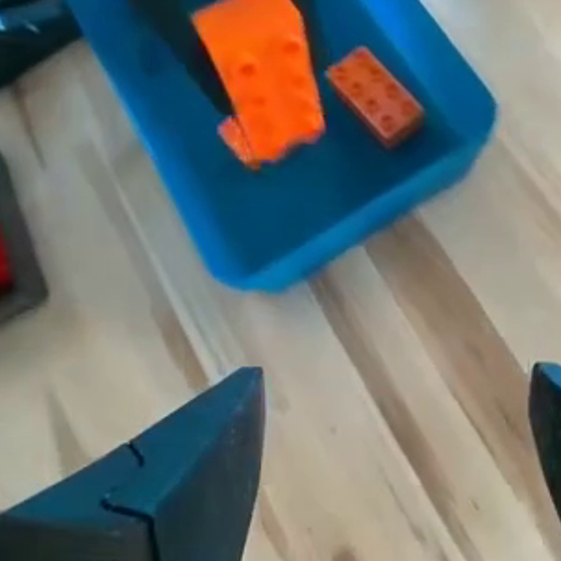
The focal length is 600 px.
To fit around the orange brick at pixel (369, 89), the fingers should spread 3.3 cm.
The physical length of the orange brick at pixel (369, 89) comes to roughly 6.8 cm.
